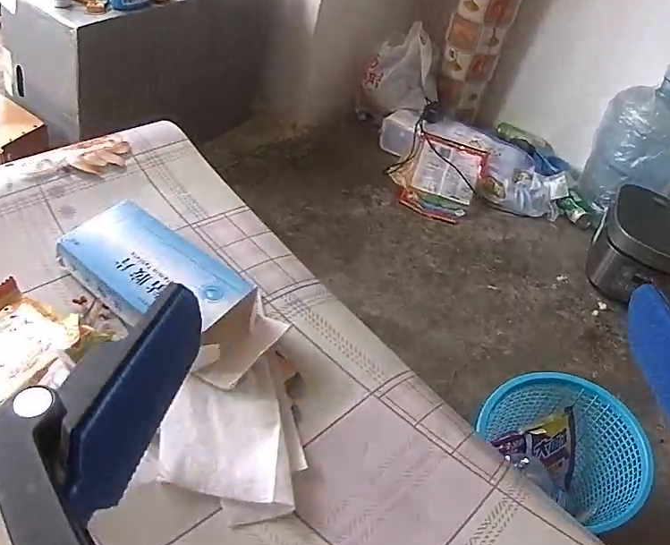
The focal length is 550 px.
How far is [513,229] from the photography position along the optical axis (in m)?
1.355

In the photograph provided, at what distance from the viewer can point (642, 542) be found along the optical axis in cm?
74.8

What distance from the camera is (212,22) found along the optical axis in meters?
1.133

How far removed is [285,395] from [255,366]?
0.026 m

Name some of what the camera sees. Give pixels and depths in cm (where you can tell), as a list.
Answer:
- blue box (154,261): 35.5 cm
- dark cooker (647,245): 105.3 cm
- water jug (637,140)

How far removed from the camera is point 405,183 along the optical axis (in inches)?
54.38

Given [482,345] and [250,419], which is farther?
[482,345]

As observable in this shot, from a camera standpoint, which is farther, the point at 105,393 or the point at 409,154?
the point at 409,154

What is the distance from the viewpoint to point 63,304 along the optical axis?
1.155ft

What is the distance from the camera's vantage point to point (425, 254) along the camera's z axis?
1.227m

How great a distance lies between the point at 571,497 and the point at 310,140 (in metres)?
1.115

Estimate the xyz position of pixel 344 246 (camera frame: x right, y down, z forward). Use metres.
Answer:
(0.021, -0.057, 1.199)

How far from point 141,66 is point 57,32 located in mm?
204

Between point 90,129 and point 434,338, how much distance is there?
2.596ft

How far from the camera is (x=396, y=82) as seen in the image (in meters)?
1.490

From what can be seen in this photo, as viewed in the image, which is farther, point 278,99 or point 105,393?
point 278,99

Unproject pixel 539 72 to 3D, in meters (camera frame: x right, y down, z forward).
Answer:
(0.642, -0.617, 1.557)

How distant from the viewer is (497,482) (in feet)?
1.051
